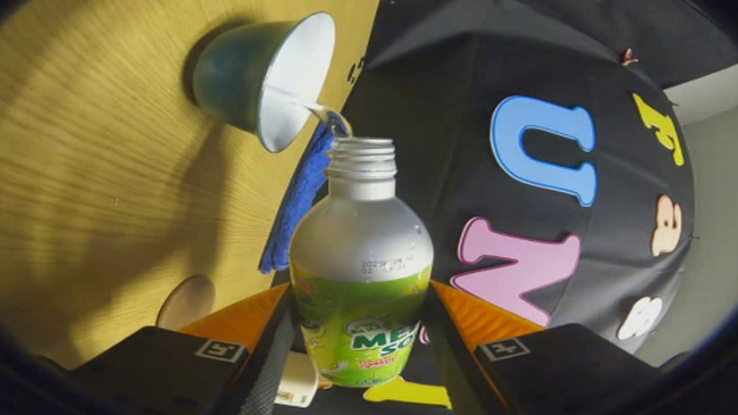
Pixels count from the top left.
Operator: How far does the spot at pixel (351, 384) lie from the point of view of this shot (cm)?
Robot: approximately 12.9 centimetres
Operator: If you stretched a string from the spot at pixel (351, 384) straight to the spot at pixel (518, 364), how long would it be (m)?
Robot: approximately 0.098 metres
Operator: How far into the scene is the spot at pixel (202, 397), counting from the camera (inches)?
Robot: approximately 1.9 inches
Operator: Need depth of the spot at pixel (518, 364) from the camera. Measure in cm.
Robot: approximately 6.6 centimetres
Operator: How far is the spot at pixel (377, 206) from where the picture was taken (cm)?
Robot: approximately 11.5 centimetres
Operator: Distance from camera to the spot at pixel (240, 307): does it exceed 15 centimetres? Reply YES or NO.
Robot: NO
